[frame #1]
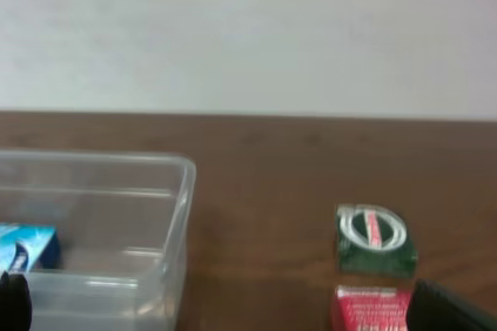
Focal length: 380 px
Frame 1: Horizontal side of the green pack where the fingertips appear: left
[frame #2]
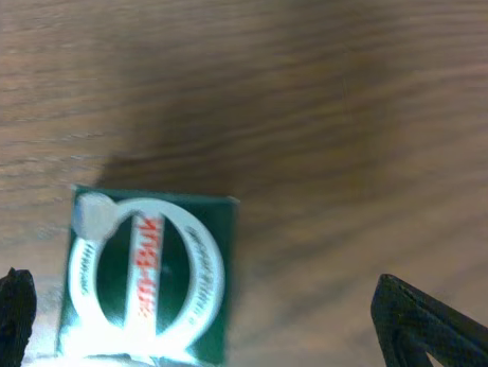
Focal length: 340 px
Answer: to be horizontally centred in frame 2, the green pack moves right.
